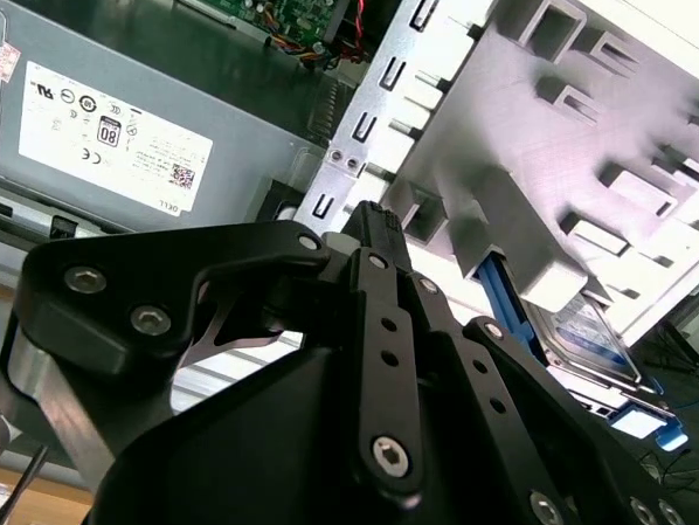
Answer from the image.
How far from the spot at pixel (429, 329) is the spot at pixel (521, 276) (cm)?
roughly 17.3 cm

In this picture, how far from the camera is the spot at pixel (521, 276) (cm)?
Somewhere near 26.2 cm.

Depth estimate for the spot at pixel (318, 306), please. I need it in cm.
About 11.2 cm from the camera.

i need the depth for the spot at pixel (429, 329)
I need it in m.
Approximately 0.107 m.

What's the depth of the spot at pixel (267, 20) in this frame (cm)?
Looks like 29.5 cm.

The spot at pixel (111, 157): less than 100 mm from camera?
nope

